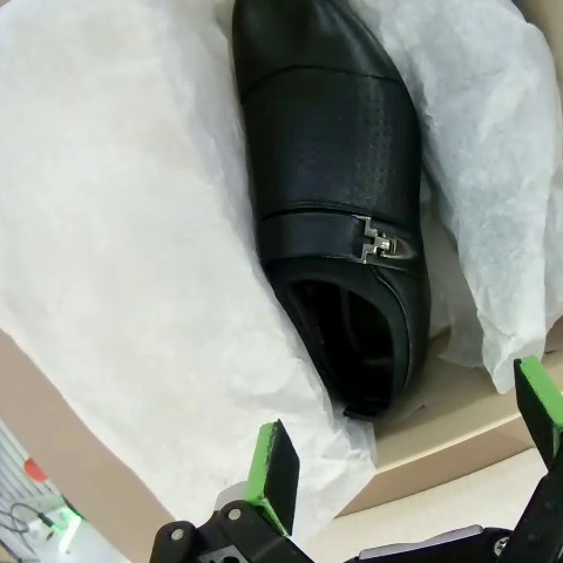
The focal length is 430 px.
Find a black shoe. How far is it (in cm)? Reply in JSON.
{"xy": [332, 131], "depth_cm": 20.6}
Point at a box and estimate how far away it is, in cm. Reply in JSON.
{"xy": [453, 428], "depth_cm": 25.3}
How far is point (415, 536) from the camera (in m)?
0.367
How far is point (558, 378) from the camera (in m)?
0.260
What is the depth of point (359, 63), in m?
0.194
